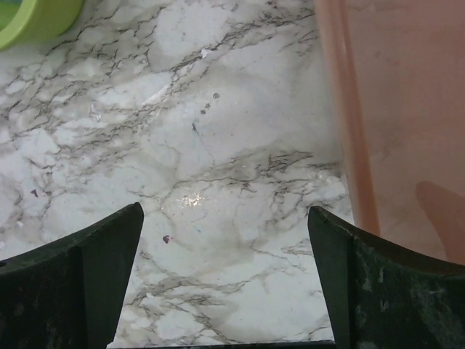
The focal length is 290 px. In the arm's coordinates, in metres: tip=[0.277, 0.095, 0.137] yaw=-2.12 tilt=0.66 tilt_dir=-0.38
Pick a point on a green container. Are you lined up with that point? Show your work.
Green container: at (31, 21)
Where the gripper would land, going straight down: (246, 168)
Gap right in the picture ≈ -0.133 m
Gap up in the picture ≈ 0.113 m
Picture right, in the arm's axes = (cos(yaw), sin(yaw)) = (cos(-2.12), sin(-2.12)) = (-0.522, -0.853)
Picture up, in the arm's axes = (-sin(yaw), cos(yaw)) = (0.853, -0.522)
Move = gap right * picture right + gap up * picture up = -0.133 * (-0.522, -0.853) + 0.113 * (0.853, -0.522) = (0.166, 0.054) m
Target = tip + move = (0.277, 0.095) + (0.166, 0.054) = (0.443, 0.149) m
Length of the move = sqrt(0.166^2 + 0.054^2) = 0.175 m
Lined up (within 0.02 m)? 0.175 >= 0.02, so no
